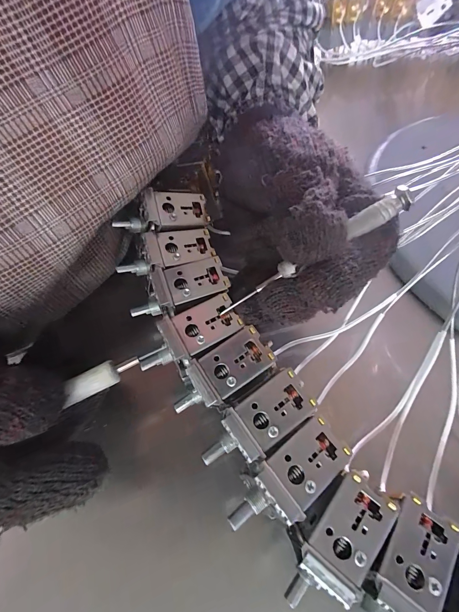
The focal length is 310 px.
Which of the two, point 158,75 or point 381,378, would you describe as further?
point 381,378

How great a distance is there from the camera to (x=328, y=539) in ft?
0.376

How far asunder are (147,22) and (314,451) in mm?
195

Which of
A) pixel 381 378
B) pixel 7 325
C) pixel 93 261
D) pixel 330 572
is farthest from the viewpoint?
pixel 381 378

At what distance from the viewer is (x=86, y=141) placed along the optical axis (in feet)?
0.455

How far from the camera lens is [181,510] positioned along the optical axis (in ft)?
3.149

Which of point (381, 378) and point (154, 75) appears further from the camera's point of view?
point (381, 378)

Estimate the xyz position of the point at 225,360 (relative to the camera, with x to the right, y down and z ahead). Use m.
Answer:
(-0.002, 0.025, 0.146)

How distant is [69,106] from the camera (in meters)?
0.132

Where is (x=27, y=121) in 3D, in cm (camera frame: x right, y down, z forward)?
(-8.1, -7.4, 12.6)

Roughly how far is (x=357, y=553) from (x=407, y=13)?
1.867ft

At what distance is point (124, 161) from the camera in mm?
150

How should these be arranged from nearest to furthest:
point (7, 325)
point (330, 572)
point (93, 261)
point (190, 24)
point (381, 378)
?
point (330, 572) → point (190, 24) → point (7, 325) → point (93, 261) → point (381, 378)

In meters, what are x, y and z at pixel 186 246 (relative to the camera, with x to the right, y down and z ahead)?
(-0.024, -0.034, 0.177)

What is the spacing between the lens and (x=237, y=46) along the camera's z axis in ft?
0.613

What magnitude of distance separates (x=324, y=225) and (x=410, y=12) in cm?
48.1

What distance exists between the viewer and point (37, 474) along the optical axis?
117 mm

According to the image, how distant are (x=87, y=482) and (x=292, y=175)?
15.3 centimetres

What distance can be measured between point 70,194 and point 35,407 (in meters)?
0.092

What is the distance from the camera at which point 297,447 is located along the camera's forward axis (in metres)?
0.127

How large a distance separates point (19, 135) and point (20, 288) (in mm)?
66

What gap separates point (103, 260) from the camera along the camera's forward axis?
0.209 meters

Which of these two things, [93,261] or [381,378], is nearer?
[93,261]
